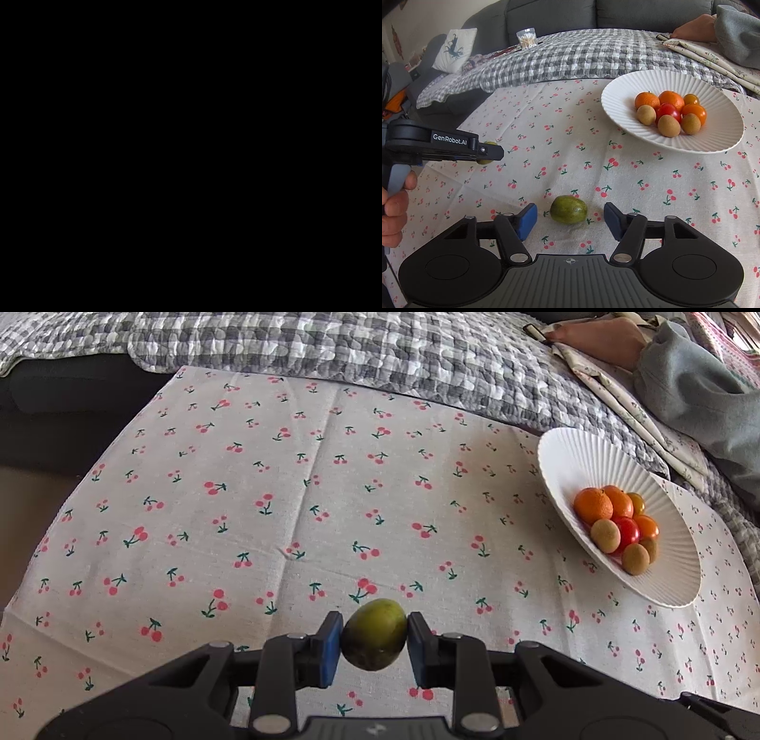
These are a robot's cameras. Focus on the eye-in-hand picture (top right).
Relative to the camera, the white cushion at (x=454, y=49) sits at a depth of eighty-seven centimetres.
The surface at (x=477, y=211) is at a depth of twenty centimetres.
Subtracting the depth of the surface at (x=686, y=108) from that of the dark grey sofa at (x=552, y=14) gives forty-nine centimetres.
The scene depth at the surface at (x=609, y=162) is twenty centimetres.
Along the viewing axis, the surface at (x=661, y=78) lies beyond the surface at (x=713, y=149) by twelve centimetres.
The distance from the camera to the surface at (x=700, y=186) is fifteen centimetres.
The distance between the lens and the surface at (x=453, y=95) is sixty centimetres.
